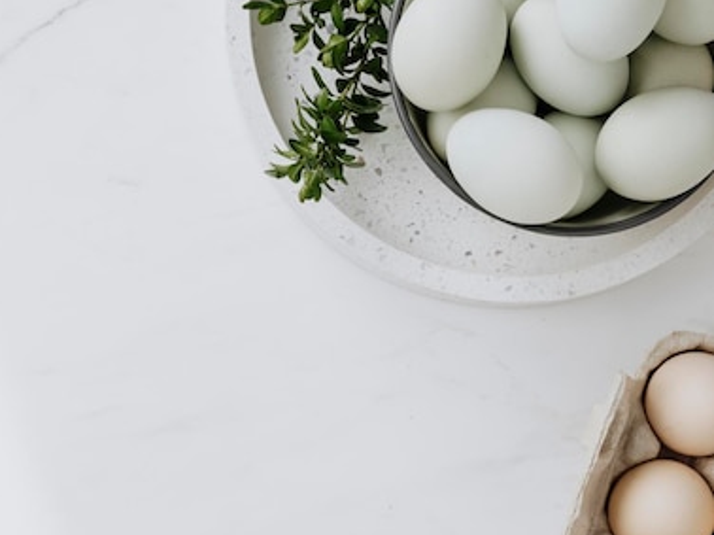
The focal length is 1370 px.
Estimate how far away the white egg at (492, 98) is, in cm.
80.4
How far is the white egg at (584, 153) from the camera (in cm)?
80.9
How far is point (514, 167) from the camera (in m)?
0.766
